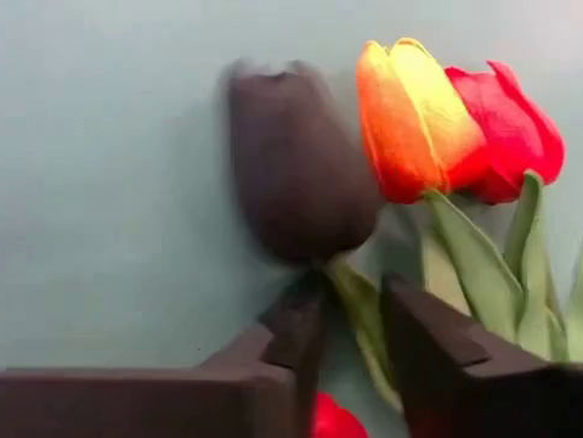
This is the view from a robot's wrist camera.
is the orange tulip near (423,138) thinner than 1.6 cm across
no

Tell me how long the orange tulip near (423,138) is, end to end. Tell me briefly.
In real life, the orange tulip near (423,138) is about 4.0 cm long.

